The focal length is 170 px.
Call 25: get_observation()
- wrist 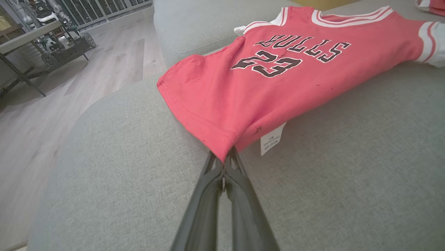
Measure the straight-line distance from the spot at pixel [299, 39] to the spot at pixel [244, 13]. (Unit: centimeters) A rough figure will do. It's about 45 cm.
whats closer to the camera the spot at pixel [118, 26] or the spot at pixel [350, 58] The spot at pixel [350, 58], by the look of it.
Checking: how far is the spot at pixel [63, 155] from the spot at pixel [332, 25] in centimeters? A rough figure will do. They're about 52 cm apart.
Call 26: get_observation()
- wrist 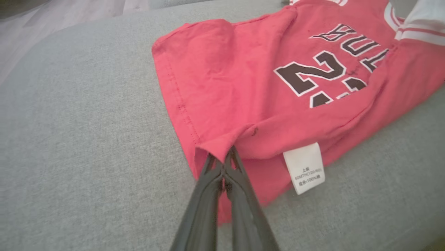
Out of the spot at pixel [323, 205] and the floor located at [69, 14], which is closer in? The spot at pixel [323, 205] is closest.
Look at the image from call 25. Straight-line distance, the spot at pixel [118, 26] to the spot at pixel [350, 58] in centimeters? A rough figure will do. Best guess: 408 cm.
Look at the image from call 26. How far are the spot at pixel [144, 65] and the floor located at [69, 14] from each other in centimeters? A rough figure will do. About 170 cm, straight-line.
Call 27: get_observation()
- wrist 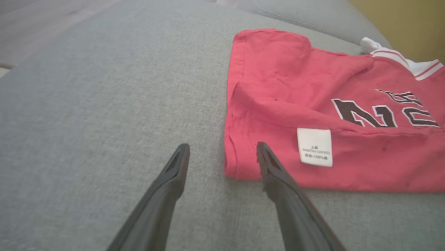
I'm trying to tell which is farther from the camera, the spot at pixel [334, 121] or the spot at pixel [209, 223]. The spot at pixel [334, 121].
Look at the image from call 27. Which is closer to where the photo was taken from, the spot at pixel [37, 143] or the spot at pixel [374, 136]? Pretty sure it's the spot at pixel [37, 143].
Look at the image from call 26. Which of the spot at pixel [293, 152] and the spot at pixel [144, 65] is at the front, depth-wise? the spot at pixel [293, 152]
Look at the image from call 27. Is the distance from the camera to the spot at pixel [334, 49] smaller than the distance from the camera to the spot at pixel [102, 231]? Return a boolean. false
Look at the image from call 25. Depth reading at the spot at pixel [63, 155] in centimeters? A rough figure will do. About 28 cm.
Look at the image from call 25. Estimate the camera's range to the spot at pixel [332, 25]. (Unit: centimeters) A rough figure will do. 29 cm or so.
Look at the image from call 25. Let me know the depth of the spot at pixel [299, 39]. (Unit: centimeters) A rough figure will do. Roughly 28 cm from the viewpoint.
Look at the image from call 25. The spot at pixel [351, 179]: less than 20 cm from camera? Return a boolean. true
